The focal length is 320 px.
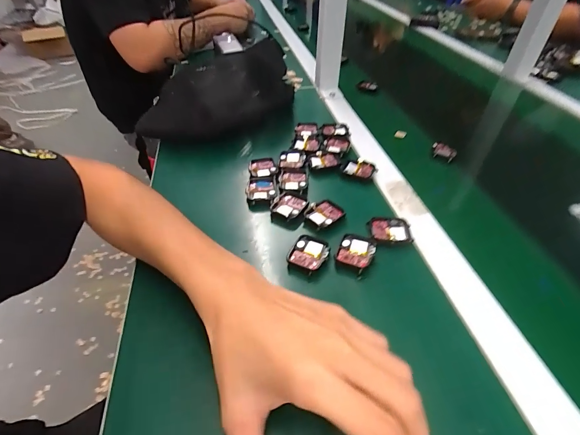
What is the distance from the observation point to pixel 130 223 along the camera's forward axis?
31.0cm

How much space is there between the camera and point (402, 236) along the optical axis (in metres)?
0.348

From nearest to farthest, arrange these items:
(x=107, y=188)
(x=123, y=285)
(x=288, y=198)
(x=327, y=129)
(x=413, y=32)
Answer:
(x=107, y=188), (x=288, y=198), (x=327, y=129), (x=413, y=32), (x=123, y=285)

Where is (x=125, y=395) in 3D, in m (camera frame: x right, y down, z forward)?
(-0.128, 0.139, 0.250)

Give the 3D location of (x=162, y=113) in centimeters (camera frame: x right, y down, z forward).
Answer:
(-20.8, -17.0, 52.1)

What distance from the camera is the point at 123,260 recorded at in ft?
4.226

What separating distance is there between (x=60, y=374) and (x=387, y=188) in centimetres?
110.7

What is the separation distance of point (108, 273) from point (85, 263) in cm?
12.9

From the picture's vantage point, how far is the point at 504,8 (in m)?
1.050

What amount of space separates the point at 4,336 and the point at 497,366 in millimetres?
1372

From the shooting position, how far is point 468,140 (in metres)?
0.846

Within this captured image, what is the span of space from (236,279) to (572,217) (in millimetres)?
1274

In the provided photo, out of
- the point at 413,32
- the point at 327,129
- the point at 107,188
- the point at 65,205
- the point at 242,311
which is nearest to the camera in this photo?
the point at 242,311

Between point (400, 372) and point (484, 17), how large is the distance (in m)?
1.321

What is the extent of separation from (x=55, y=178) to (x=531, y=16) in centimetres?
85.2

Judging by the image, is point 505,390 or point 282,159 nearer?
point 505,390

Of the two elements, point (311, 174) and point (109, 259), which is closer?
point (311, 174)

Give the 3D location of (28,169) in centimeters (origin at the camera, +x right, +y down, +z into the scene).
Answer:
(-24.0, -4.4, 29.3)

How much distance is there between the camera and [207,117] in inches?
19.23

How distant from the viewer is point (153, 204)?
1.080ft

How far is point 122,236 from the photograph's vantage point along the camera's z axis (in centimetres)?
31.5

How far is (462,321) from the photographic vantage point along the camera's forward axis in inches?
11.19

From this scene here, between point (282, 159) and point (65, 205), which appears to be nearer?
point (65, 205)
